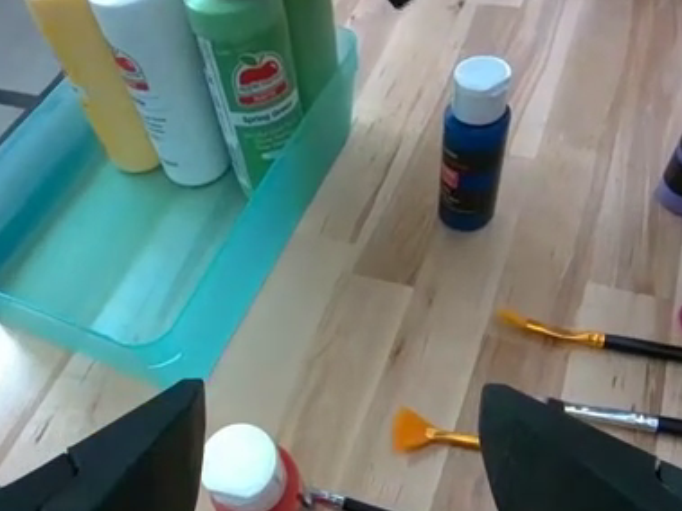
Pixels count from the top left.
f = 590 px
Input: A curtain drawn sideways across the camera's view hides the green bottle @ 238,18 sooner than the blue bottle @ 477,116. Was it drawn from the right or left?
Output: left
Input: Rebuilding this photo as paper cutout layers, should the yellow bottle @ 130,148 be placed in front of the white cap @ 481,78?
Output: no
Input: Looking at this photo directly, which side of the picture is the green bottle @ 238,18 on, left or right?
Output: left
Input: Were the photo printed and hung upside down on a wall, which of the green bottle @ 238,18 or the blue bottle @ 477,116 would be seen nearer the ceiling?
Output: the blue bottle
Input: If a scanner bar swept this photo starting at its right side, which would it pass over sooner, the blue bottle @ 477,116 or the yellow bottle @ 130,148?
Output: the blue bottle
Input: First claim: the white cap @ 481,78 is not nearer the camera than the yellow bottle @ 130,148. Second claim: the yellow bottle @ 130,148 is not nearer the camera than the white cap @ 481,78. Which is mistaken, the first claim or the second claim?
Output: the first claim
